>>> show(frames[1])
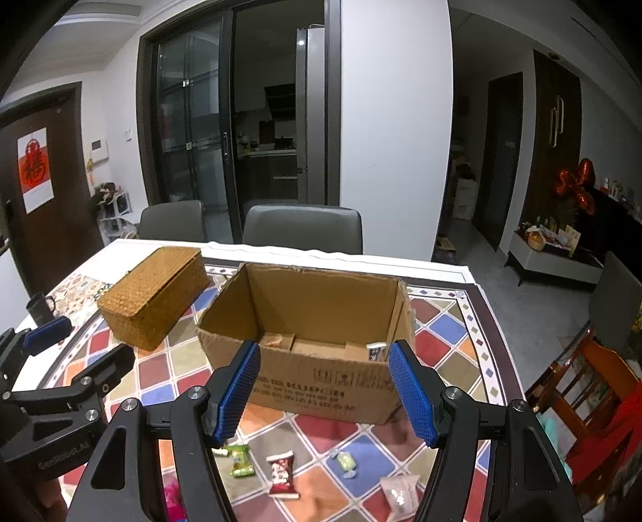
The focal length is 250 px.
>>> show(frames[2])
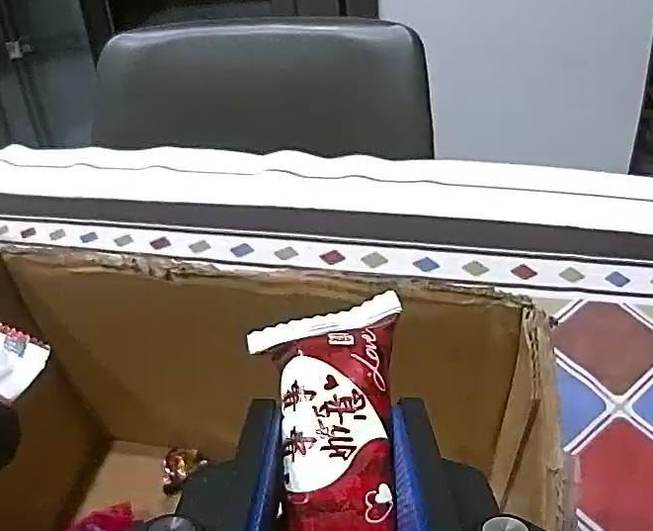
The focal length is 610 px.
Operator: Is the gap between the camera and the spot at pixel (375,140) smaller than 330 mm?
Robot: No
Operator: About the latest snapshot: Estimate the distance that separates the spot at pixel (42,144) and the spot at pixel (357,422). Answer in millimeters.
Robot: About 1907 mm
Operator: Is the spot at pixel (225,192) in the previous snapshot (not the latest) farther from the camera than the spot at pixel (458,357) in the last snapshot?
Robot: Yes
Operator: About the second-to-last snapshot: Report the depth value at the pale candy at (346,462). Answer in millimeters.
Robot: About 238 mm
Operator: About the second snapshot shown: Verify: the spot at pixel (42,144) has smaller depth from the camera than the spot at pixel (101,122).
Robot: No
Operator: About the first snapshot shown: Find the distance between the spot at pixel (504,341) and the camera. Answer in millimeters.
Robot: About 392 mm
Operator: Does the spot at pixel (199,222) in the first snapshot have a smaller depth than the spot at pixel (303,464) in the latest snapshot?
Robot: No
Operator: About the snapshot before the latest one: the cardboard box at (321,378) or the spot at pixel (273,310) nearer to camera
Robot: The cardboard box at (321,378)
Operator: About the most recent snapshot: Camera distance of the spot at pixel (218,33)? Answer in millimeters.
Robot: About 596 mm
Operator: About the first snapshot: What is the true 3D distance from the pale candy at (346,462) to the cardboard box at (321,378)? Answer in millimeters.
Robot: About 128 mm
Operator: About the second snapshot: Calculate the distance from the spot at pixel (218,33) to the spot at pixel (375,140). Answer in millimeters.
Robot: About 202 mm
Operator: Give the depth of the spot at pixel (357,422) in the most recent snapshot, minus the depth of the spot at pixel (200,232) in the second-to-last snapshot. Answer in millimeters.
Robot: -747 mm
